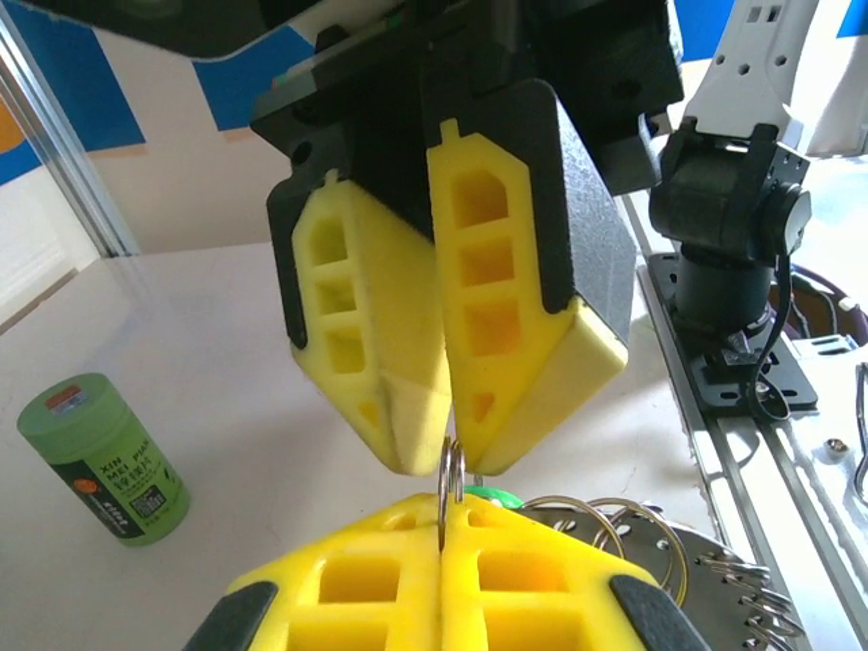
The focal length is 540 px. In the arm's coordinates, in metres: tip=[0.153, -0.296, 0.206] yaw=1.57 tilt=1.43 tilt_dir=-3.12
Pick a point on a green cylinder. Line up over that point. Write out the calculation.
Green cylinder: at (79, 423)
Where the gripper would land: below the picture
Gap right in the picture ≈ -0.215 m
Gap up in the picture ≈ 0.149 m
Picture right, in the arm's axes = (cos(yaw), sin(yaw)) = (cos(1.57), sin(1.57)) = (0.001, 1.000)
Picture up, in the arm's axes = (-sin(yaw), cos(yaw)) = (-1.000, 0.001)
Move = gap right * picture right + gap up * picture up = -0.215 * (0.001, 1.000) + 0.149 * (-1.000, 0.001) = (-0.149, -0.215) m
New position = tip + move = (0.153, -0.296) + (-0.149, -0.215) = (0.004, -0.511) m
Length of the move = sqrt((-0.149)^2 + (-0.215)^2) = 0.262 m
Already lined up (within 0.02 m)? 0.262 >= 0.02, so no
